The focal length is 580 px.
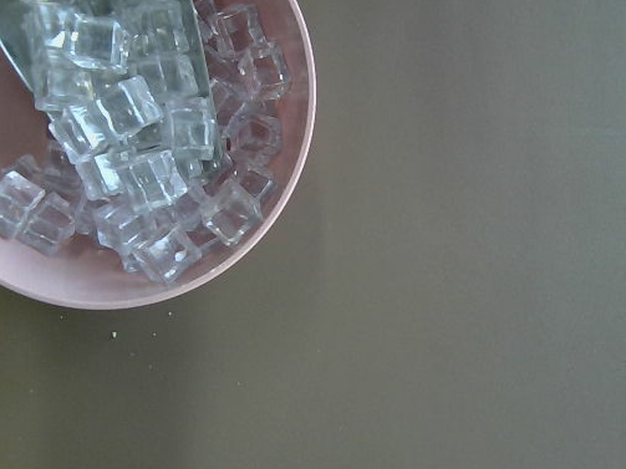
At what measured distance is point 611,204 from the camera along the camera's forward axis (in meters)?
0.360

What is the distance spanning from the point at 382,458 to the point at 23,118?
0.980ft

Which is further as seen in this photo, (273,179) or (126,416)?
(126,416)

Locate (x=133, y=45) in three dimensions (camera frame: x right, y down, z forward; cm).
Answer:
(-8.3, -8.8, 26.7)

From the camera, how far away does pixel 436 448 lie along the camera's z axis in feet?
1.195

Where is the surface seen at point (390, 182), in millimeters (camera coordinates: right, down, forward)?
(48, -33, 359)

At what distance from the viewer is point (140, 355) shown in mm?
361

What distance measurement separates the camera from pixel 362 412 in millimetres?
363

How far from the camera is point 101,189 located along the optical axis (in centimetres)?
27.6

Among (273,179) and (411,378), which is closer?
(273,179)

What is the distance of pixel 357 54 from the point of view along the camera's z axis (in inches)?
14.01

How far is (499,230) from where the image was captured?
36.0cm

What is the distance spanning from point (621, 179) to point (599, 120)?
0.131 ft

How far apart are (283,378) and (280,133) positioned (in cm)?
15.3

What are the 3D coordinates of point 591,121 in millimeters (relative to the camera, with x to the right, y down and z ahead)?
(173, -71, 359)

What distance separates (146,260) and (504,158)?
224 millimetres

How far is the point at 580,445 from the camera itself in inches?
14.37

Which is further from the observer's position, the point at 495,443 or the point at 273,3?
the point at 495,443

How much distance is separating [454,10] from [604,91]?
0.106 meters

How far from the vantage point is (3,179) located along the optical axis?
0.956 ft

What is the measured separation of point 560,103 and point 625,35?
0.058 metres
